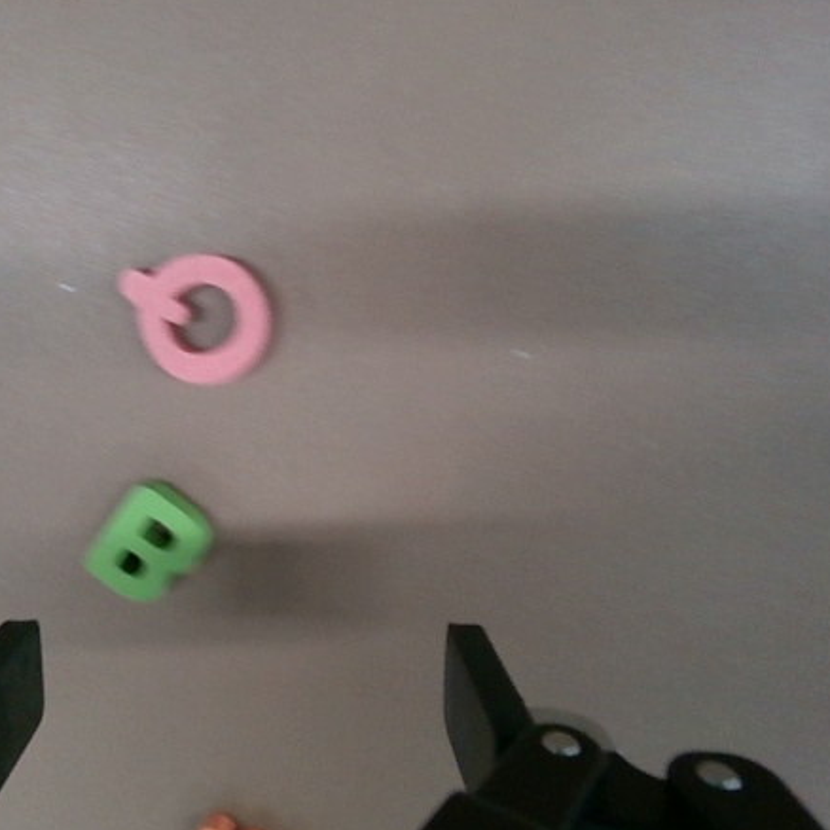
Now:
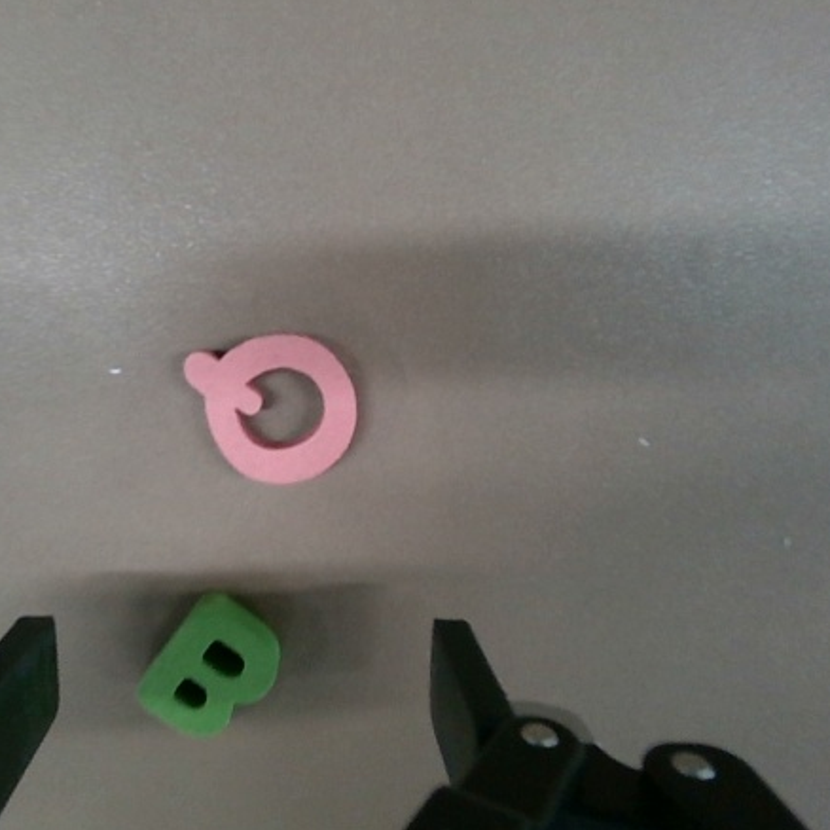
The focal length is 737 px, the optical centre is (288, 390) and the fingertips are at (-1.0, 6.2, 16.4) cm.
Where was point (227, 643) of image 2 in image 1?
[160, 521]
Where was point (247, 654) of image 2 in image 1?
[178, 530]
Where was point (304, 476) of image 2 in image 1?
[224, 379]
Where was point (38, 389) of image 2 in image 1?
[1, 302]
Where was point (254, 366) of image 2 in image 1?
[178, 281]
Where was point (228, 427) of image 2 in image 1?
[156, 334]
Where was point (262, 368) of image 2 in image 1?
[185, 283]
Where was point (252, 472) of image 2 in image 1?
[178, 373]
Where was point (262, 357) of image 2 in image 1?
[186, 273]
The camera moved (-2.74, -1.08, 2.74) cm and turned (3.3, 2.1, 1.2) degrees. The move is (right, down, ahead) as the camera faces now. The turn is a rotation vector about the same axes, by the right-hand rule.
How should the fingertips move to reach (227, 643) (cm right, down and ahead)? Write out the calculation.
Same point in image 1: (160, 521)
Lens distortion: small
Corrected for the turn = (160, 521) rotated by (-3.3, -2.1, -1.2) degrees = (134, 569)
Parallax in x = 134 − 227 = -93 px
Pixels from centre = 134 − 288 = -154 px
Depth = (focal length × move right − pixels from centre × move ahead) ÷ parallax = (737 × (-2.74) − (-154) × 2.74) ÷ (-93) = (-2019.38 − (-421.96)) ÷ (-93) = -1597.42 ÷ (-93) = 17.2 cm
Right of the camera = (x − centre x) × depth ÷ focal length = (227 − 288) × 17.2 ÷ 737 = -1.4 cm
Down from the camera = (y − centre y) × depth ÷ focal length = (643 − 390) × 17.2 ÷ 737 = 5.9 cm
Offset = (right, down, depth) − fingertips = (-1.4, 5.9, 17.2) − (-1.0, 6.2, 16.4) = (-0.4, -0.3, 0.8) cm
Between the fingers? maybe
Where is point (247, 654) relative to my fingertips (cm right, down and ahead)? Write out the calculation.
Same point in image 1: (178, 530)
Lens distortion: small
Corrected for the turn = (178, 530) rotated by (-3.3, -2.1, -1.2) degrees = (152, 578)
Parallax in x = 152 − 247 = -95 px
Pixels from centre = 152 − 288 = -136 px
Depth = (focal length × move right − pixels from centre × move ahead) ÷ parallax = (737 × (-2.74) − (-136) × 2.74) ÷ (-95) = (-2019.38 − (-372.64)) ÷ (-95) = -1646.74 ÷ (-95) = 17.3 cm
Right of the camera = (x − centre x) × depth ÷ focal length = (247 − 288) × 17.3 ÷ 737 = -1.0 cm
Down from the camera = (y − centre y) × depth ÷ focal length = (654 − 390) × 17.3 ÷ 737 = 6.2 cm
Offset = (right, down, depth) − fingertips = (-1.0, 6.2, 17.3) − (-1.0, 6.2, 16.4) = (0.0, 0.0, 0.9) cm
Between the fingers? maybe
